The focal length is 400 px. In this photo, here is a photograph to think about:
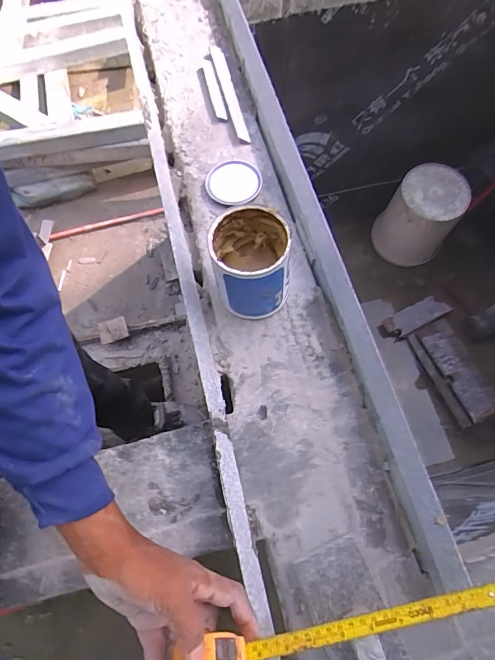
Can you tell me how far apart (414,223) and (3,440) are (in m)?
1.677

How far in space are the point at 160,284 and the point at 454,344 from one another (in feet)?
4.377

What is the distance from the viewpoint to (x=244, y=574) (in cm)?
40.7

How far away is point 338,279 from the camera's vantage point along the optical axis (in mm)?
542

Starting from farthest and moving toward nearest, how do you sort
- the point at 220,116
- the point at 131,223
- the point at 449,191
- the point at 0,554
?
the point at 131,223 > the point at 449,191 > the point at 220,116 > the point at 0,554

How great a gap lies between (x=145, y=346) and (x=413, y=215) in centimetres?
118.0

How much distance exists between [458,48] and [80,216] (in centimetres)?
177.6

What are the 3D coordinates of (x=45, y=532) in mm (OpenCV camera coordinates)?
(-240, 240, 472)

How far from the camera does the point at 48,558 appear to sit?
46.1 cm

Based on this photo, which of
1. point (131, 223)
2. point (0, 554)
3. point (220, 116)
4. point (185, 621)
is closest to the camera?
point (185, 621)

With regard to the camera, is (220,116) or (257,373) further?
(220,116)

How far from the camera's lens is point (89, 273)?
1.877m

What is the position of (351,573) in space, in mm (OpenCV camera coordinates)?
(114, 266, 434)

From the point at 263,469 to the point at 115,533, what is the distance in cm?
20.6

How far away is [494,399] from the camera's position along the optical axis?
1.591 meters

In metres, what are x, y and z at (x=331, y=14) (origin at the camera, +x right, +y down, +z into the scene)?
(0.225, -0.840, 1.060)

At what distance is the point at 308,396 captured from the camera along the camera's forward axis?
522mm

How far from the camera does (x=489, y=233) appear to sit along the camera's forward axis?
1.904m

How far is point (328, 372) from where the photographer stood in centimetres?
53.4

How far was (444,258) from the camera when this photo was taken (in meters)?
1.949

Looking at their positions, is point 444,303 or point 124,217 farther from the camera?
point 124,217

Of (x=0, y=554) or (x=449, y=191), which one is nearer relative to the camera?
(x=0, y=554)

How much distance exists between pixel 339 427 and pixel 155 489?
241 millimetres
